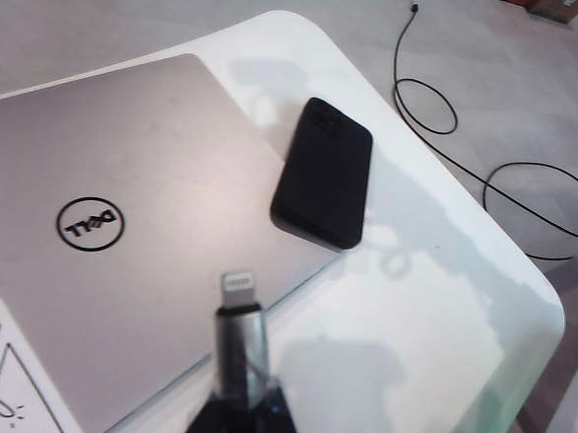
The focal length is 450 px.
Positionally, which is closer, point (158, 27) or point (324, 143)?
point (324, 143)

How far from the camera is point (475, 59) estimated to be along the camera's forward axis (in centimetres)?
215.7

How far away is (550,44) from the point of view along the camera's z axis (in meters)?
2.610

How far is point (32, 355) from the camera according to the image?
24.5 cm

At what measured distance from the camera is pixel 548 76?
7.802 ft

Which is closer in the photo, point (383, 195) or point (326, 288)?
point (326, 288)

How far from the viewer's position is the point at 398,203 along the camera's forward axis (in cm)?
44.3

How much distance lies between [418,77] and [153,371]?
1861 mm

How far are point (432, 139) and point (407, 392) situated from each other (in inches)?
58.83

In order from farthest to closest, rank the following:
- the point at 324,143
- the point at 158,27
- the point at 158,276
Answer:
the point at 158,27 → the point at 324,143 → the point at 158,276

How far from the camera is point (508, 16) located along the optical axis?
257.1 centimetres

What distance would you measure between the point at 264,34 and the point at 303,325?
327mm

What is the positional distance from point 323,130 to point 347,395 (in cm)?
23.4

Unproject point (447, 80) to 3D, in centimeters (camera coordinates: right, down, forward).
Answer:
(68.8, -59.3, 195.6)

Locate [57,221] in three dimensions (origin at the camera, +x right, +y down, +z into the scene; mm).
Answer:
(-146, 3, 286)

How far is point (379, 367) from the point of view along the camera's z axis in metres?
0.344

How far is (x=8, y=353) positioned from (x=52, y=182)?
11.1 cm

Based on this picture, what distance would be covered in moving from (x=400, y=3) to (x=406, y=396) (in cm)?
218.6

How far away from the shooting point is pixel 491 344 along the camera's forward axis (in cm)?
39.6

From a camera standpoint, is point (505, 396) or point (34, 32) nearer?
point (505, 396)

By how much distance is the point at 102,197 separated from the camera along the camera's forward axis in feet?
1.002

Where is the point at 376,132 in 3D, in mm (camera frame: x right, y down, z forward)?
(95, -91, 486)

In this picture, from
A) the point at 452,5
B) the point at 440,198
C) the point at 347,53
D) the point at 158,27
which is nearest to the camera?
the point at 440,198
